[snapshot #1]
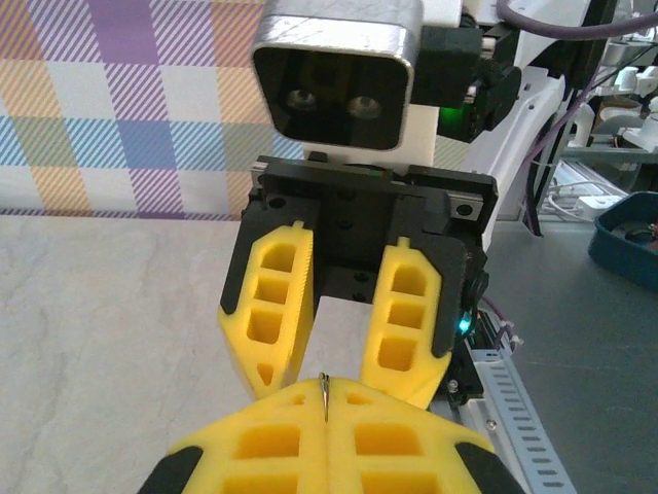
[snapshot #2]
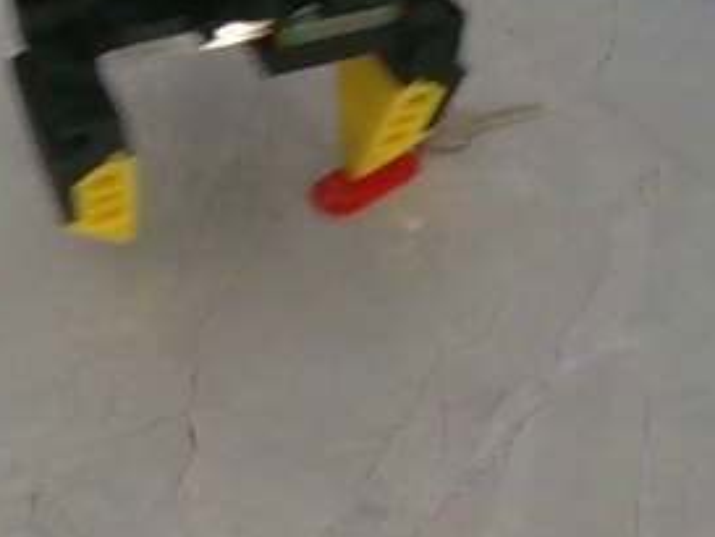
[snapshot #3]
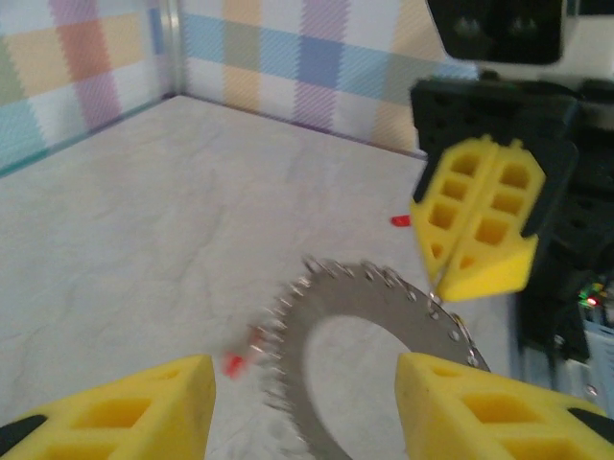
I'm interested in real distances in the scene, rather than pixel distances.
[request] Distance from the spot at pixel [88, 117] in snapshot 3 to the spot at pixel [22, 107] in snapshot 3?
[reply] About 0.124 m
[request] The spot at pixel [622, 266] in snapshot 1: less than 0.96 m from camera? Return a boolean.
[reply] True
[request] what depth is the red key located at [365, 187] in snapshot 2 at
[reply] About 0.399 m
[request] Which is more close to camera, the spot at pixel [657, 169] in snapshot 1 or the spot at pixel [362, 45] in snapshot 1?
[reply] The spot at pixel [362, 45] in snapshot 1
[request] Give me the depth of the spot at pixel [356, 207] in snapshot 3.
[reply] About 0.571 m
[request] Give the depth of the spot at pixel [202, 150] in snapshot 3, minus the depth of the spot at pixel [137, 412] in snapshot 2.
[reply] 0.323 m
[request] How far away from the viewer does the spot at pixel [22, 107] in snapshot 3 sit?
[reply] About 0.577 m
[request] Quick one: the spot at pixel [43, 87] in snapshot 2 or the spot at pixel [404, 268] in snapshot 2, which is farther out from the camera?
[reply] The spot at pixel [404, 268] in snapshot 2
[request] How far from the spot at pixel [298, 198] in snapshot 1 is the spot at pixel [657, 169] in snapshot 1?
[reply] About 1.349 m
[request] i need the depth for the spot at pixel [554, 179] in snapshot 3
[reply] About 0.134 m
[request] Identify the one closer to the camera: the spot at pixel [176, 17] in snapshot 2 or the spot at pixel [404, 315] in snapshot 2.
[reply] The spot at pixel [176, 17] in snapshot 2
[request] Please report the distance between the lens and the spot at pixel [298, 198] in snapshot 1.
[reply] About 0.149 m
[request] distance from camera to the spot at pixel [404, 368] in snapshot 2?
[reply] About 0.348 m
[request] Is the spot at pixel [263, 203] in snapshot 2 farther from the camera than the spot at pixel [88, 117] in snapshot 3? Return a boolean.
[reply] False
